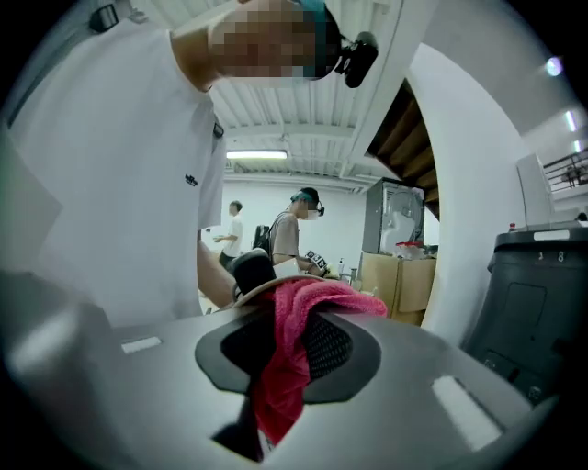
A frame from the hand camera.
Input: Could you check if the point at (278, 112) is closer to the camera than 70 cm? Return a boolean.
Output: false
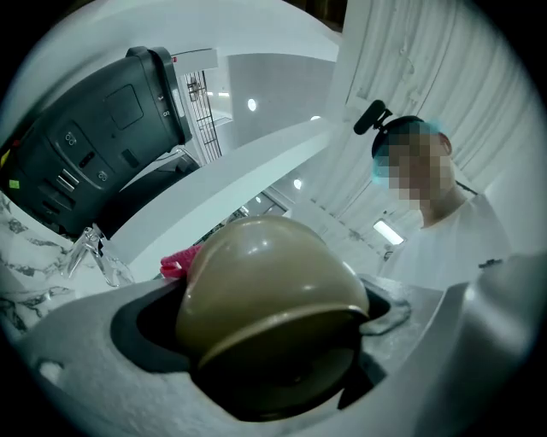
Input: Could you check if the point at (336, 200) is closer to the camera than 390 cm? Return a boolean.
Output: true
